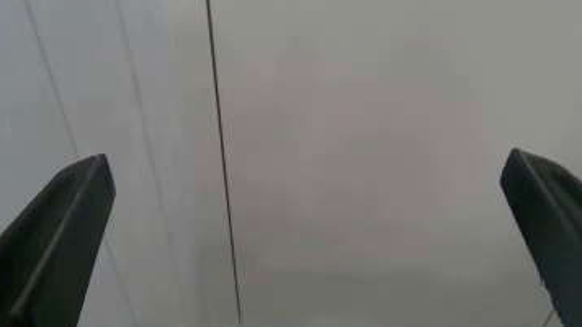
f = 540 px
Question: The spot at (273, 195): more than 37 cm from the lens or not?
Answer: Yes.

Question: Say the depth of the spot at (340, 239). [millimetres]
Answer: 626

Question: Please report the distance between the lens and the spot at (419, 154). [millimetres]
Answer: 531

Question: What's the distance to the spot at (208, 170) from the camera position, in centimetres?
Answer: 56.5

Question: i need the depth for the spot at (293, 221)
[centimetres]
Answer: 61.0

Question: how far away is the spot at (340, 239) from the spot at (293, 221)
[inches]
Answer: 2.5

